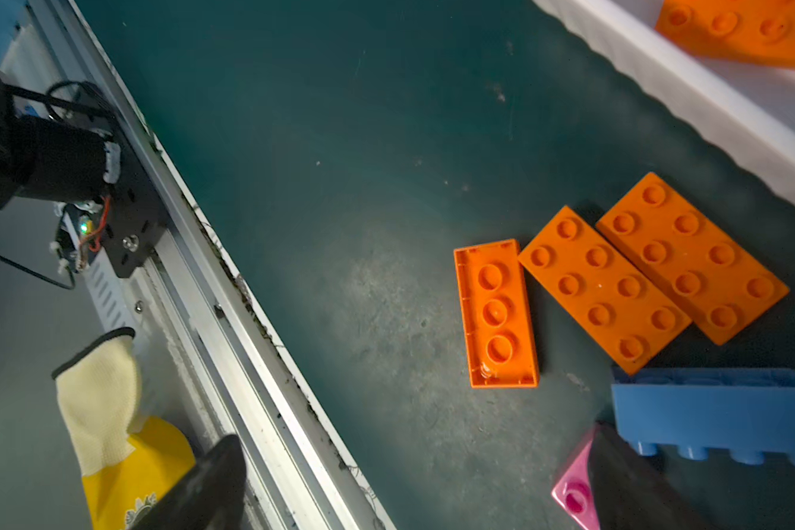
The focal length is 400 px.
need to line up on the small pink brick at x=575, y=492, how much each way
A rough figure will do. 7 cm to the right, then 8 cm down
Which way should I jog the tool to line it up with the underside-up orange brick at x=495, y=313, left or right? Right
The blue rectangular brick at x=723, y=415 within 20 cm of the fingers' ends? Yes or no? Yes
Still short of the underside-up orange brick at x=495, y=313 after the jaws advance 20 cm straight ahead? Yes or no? No
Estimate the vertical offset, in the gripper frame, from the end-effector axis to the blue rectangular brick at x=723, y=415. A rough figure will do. 3 cm down
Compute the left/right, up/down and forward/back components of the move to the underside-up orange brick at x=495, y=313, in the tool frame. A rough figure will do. 4 cm to the right, then 4 cm down, then 10 cm forward
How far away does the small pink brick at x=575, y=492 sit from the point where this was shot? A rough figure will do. 16 cm
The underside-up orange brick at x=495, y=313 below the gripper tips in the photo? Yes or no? No
